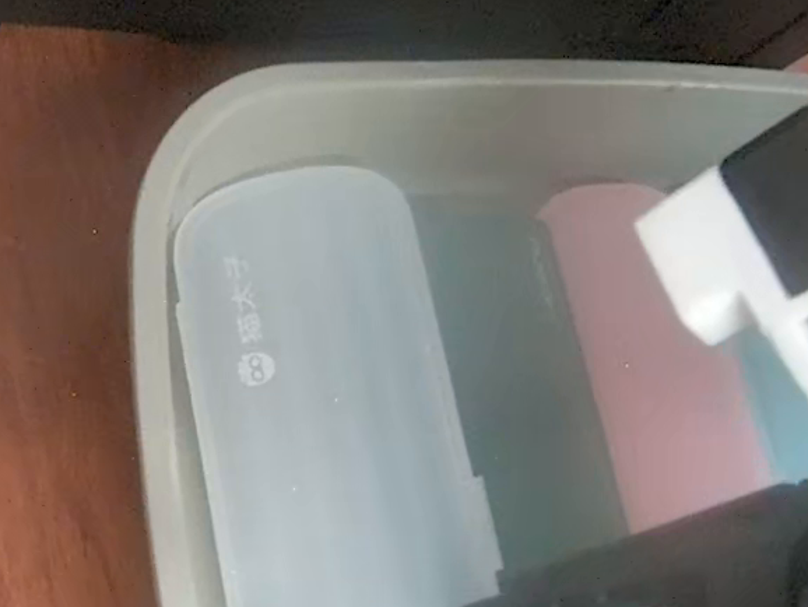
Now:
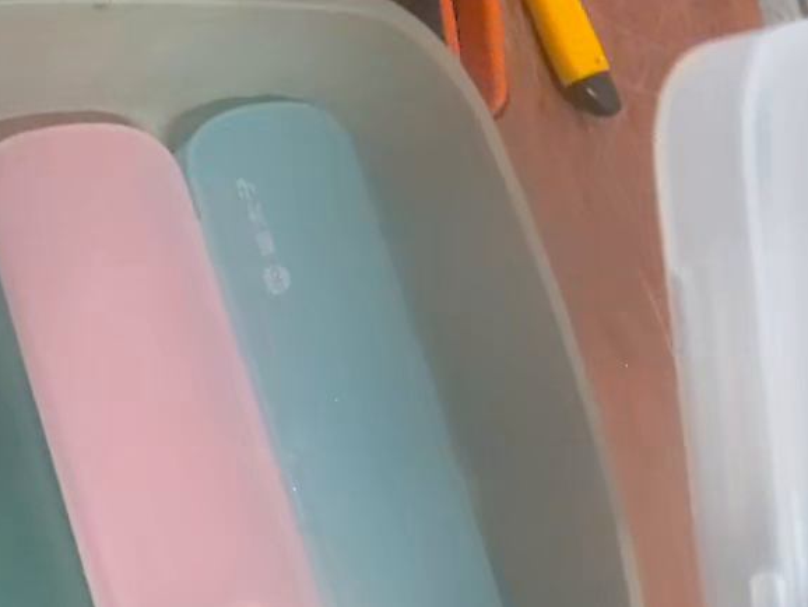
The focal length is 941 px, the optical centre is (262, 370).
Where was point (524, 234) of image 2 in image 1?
out of view
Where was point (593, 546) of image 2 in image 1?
out of view
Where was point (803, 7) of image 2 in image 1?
out of view
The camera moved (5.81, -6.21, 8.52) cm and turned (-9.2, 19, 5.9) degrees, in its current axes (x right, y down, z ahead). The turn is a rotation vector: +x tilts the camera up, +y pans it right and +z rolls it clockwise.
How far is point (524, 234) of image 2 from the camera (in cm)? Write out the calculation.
In image 1: out of view, so can't triangulate
Depth ~ 34.4 cm
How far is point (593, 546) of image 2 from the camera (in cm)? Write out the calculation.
In image 1: out of view, so can't triangulate
Depth ~ 34.5 cm
